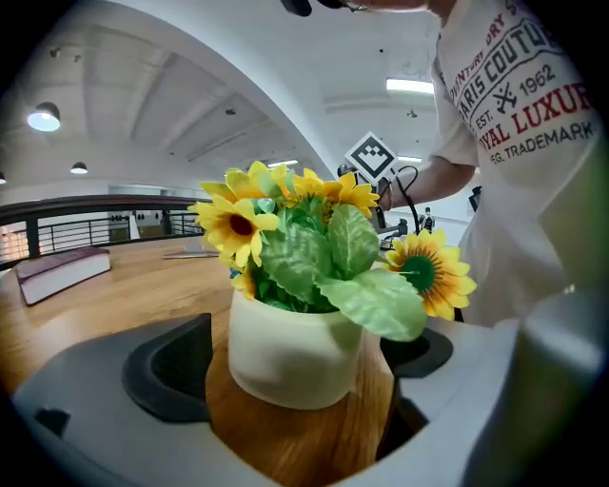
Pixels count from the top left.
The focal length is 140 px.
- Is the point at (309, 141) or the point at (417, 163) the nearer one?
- It's the point at (309, 141).
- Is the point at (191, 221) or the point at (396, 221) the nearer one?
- It's the point at (191, 221).
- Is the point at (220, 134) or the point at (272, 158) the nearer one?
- It's the point at (220, 134).
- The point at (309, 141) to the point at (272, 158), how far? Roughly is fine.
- Estimated: 11 ft.
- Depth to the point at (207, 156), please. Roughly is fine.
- Roughly 14 ft.
